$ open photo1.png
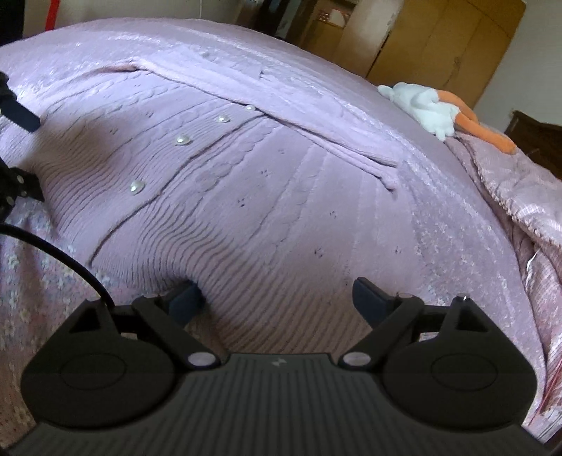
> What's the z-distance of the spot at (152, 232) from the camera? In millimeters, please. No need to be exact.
155 mm
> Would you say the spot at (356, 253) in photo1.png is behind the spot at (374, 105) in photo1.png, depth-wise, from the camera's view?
no
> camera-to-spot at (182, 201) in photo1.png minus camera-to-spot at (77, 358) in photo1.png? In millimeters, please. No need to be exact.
136 mm
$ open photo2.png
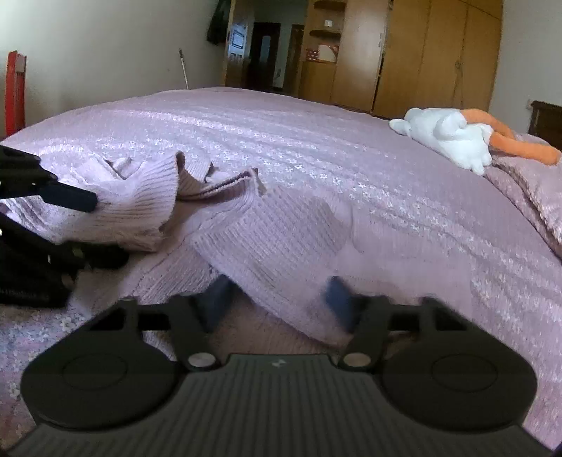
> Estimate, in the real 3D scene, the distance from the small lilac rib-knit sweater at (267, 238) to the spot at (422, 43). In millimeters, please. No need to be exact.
2842 mm
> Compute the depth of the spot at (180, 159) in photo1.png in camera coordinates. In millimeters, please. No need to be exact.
206 mm
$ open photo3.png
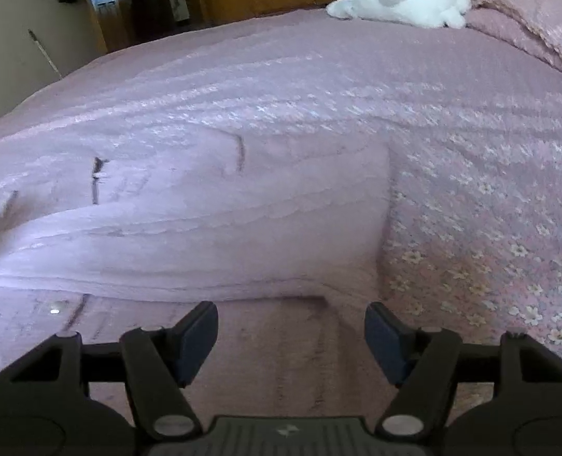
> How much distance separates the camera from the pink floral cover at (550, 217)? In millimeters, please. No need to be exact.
233 mm
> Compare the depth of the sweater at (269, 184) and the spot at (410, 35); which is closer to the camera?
the sweater at (269, 184)
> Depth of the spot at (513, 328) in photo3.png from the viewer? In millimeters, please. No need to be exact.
176 mm
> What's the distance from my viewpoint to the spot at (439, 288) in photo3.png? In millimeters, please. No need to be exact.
209 mm
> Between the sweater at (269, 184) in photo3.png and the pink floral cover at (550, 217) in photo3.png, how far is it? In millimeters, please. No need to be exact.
226 mm
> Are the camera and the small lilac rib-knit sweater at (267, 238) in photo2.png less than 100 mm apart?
no
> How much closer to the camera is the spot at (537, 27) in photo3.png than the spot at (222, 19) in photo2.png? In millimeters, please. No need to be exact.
1751 mm
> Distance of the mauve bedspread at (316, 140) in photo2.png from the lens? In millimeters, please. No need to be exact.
566 mm
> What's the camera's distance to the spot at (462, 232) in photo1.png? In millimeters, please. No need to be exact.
343 mm
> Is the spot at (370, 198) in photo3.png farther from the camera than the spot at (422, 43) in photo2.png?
no
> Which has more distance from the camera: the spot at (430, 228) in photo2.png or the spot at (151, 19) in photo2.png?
the spot at (151, 19) in photo2.png
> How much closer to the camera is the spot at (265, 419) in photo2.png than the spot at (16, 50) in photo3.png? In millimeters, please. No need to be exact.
1926 mm
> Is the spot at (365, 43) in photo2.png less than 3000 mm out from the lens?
yes
